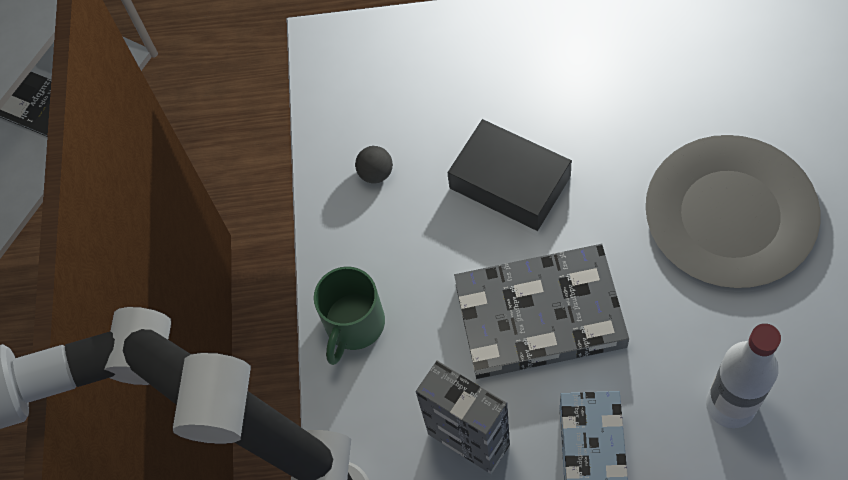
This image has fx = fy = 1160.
the book at (x=540, y=311) observed depth (m) ... 1.44
range to point (x=368, y=297) (m) ... 1.49
depth at the bottle at (x=744, y=378) (m) ... 1.25
which nearer point (x=17, y=432) or the plate at (x=733, y=211) ... plate at (x=733, y=211)
